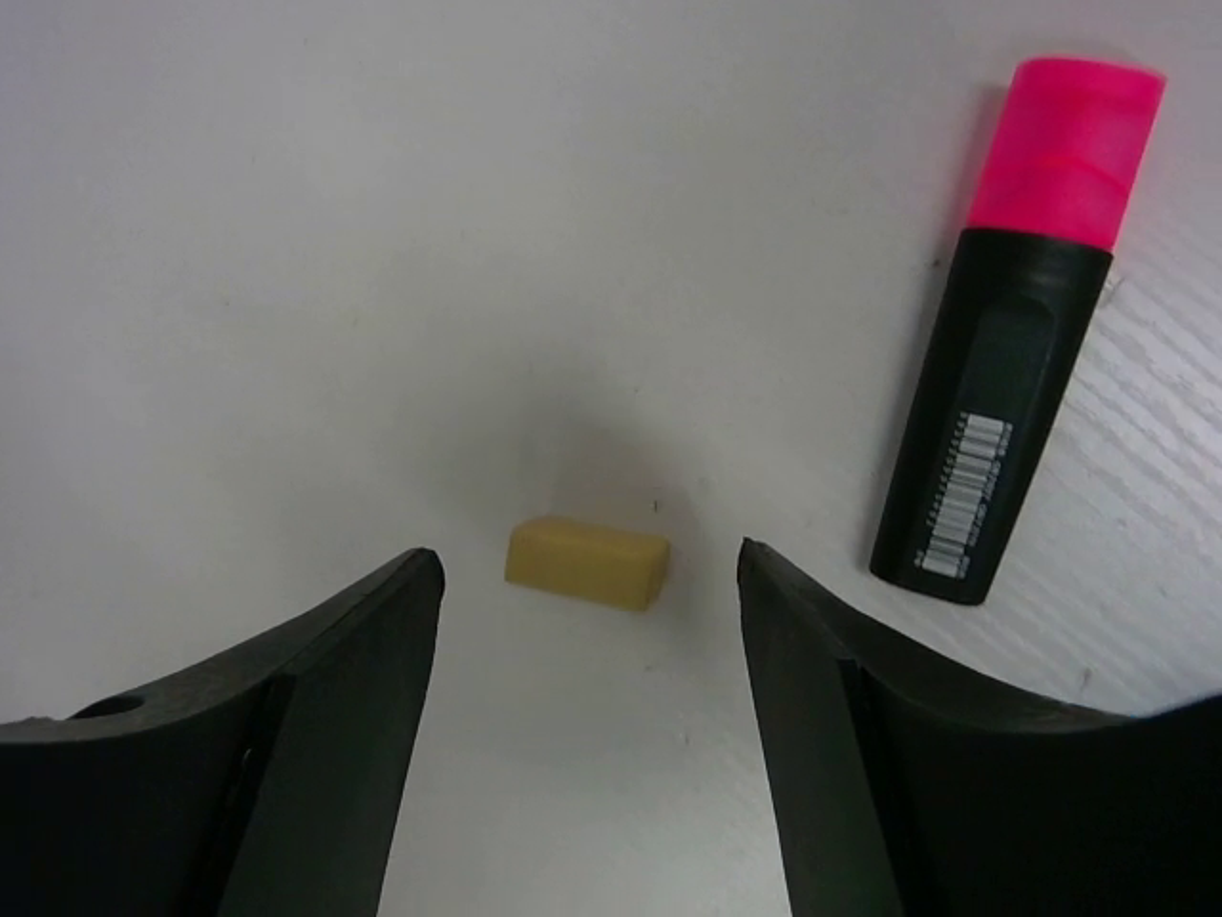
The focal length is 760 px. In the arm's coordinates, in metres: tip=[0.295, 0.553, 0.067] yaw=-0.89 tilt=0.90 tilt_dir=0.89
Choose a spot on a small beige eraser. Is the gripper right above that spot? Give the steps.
Small beige eraser: pixel (575, 558)
Spot straight below the gripper: (602, 554)
Offset right in the image: about -0.006 m
Offset up in the image: about -0.001 m
Image right, in the arm's axes = (cos(yaw), sin(yaw)) = (cos(-0.89), sin(-0.89)) = (0.629, -0.777)
Image up, in the arm's axes = (-sin(yaw), cos(yaw)) = (0.777, 0.629)
Move = offset right * image right + offset up * image up = -0.006 * (0.629, -0.777) + (-0.001) * (0.777, 0.629) = (-0.005, 0.004) m
New position = tip + move = (0.295, 0.553) + (-0.005, 0.004) = (0.290, 0.557) m
Distance to move = sqrt((-0.005)^2 + 0.004^2) = 0.006 m
Lined up (within 0.02 m)? 0.006 < 0.02, so yes
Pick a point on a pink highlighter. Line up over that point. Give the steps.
Pink highlighter: pixel (1033, 256)
Spot straight below the gripper: (602, 554)
Offset right in the image: about 0.084 m
Offset up in the image: about 0.057 m
Image right, in the arm's axes = (cos(yaw), sin(yaw)) = (cos(-0.89), sin(-0.89)) = (0.629, -0.777)
Image up, in the arm's axes = (-sin(yaw), cos(yaw)) = (0.777, 0.629)
Move = offset right * image right + offset up * image up = 0.084 * (0.629, -0.777) + 0.057 * (0.777, 0.629) = (0.097, -0.029) m
New position = tip + move = (0.295, 0.553) + (0.097, -0.029) = (0.392, 0.524) m
Distance to move = sqrt(0.097^2 + (-0.029)^2) = 0.101 m
Lined up to begin with (within 0.02 m)? 0.101 >= 0.02, so no
